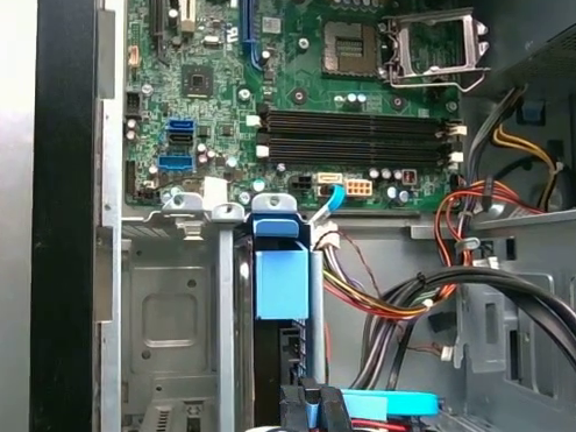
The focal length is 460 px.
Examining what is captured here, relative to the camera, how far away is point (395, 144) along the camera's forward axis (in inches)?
13.41

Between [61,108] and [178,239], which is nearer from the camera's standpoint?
[61,108]

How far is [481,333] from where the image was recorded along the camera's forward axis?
0.986ft

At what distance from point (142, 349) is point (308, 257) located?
0.18m

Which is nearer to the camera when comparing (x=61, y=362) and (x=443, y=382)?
(x=61, y=362)

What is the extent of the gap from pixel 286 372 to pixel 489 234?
0.676ft

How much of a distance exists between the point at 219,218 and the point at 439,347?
25.1 cm

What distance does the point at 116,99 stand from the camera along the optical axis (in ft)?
0.53

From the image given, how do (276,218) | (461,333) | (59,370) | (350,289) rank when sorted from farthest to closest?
(461,333) → (350,289) → (276,218) → (59,370)

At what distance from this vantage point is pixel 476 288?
303 millimetres

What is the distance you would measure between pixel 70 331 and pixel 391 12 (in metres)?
0.32

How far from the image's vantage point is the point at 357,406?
0.18m

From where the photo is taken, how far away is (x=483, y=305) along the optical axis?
0.30m

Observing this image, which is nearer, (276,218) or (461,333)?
(276,218)

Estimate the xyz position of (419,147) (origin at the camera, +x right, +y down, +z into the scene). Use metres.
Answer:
(0.097, -0.050, 0.344)

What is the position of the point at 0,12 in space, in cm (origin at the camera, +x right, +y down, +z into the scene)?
(-20.0, -14.2, 31.7)

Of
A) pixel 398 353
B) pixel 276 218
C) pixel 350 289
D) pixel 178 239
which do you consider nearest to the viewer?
pixel 276 218

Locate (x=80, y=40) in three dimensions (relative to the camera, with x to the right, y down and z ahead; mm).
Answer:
(-69, -58, 152)

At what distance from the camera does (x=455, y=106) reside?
35.7cm

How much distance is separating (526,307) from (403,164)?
0.13 metres

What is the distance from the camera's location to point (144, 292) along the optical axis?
315mm

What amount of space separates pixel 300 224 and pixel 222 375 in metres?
0.07

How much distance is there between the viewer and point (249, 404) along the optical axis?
0.18m
